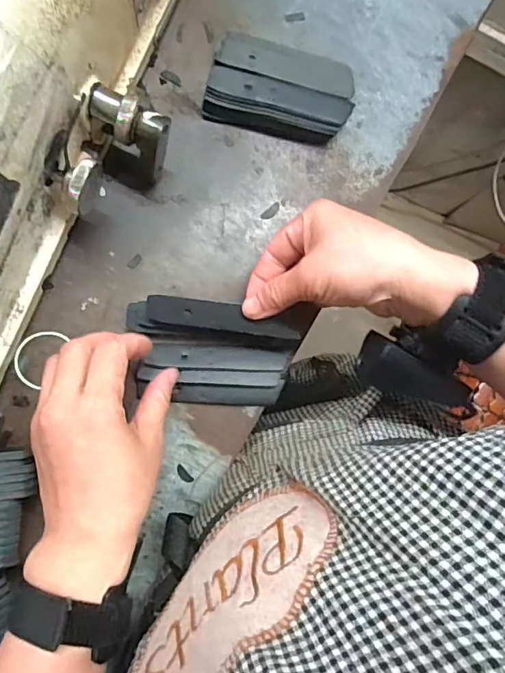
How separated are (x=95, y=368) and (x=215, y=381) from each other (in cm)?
10.1

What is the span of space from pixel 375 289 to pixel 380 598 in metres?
0.167

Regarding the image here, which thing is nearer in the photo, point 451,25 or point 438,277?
point 438,277

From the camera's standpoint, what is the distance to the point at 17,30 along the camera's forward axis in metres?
0.242

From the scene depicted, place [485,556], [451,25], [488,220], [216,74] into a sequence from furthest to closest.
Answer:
[488,220], [451,25], [216,74], [485,556]

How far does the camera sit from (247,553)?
0.749 ft

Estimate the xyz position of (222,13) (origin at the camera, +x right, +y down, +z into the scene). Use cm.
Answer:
(-2.2, -24.4, 38.0)

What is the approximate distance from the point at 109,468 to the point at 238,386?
12.5 cm

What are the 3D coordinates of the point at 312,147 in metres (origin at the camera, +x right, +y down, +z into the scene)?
(0.045, -0.144, 0.382)

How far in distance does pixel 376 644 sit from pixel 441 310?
0.177 meters

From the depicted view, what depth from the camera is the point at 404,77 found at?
1.290ft

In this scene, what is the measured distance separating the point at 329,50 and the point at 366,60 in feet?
0.097

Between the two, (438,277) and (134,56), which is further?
(134,56)

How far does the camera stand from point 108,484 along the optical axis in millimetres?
263

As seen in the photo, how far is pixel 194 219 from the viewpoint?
372 millimetres

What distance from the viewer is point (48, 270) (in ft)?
1.139

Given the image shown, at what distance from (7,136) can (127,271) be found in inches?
4.96

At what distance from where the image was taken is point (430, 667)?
0.138 metres

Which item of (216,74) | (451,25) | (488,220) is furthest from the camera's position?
(488,220)

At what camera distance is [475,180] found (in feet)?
3.301

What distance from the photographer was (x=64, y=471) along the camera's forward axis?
26.5cm

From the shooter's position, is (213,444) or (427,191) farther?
(427,191)

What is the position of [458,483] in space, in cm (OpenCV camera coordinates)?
(7.1, 5.1, 17.4)
